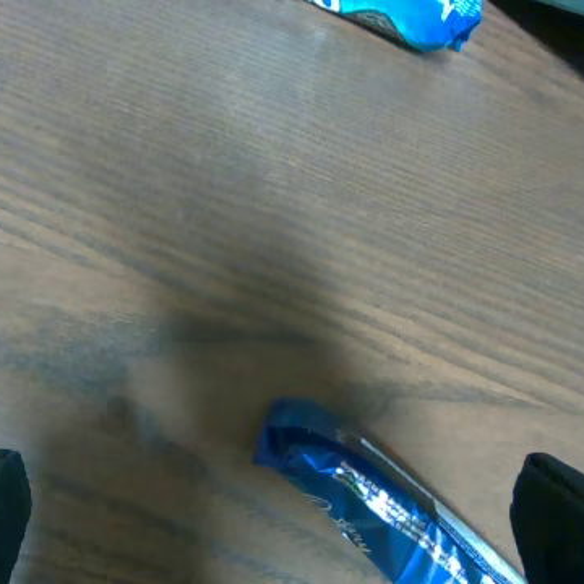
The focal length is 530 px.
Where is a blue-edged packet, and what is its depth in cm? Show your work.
Location: (398, 524)
Endpoints: (354, 544), (411, 479)
Apparent size = √((411 - 354)² + (544 - 479)²) = 86 px
Physical size ≈ 3.2 cm
Distance from the camera = focal length × physical size / apparent size = 530 × 3.2 / 86 = 19.7 cm
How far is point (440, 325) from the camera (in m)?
0.232
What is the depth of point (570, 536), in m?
0.077
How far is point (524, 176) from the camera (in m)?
0.278
